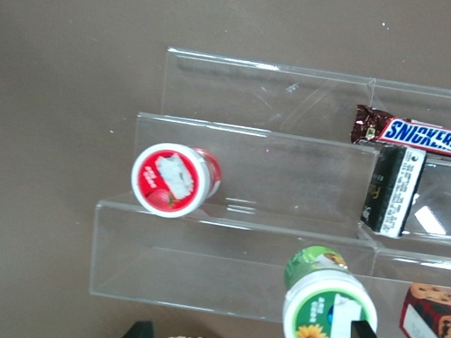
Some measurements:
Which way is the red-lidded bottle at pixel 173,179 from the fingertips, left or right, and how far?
Left: 64 mm
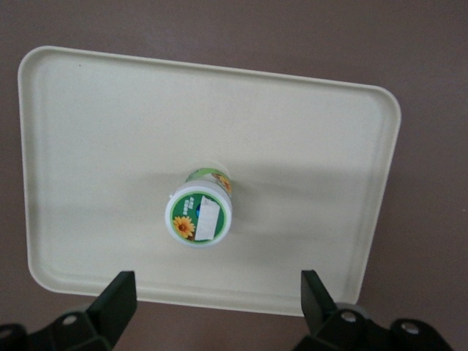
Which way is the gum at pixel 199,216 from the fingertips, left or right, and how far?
Left: 21 mm
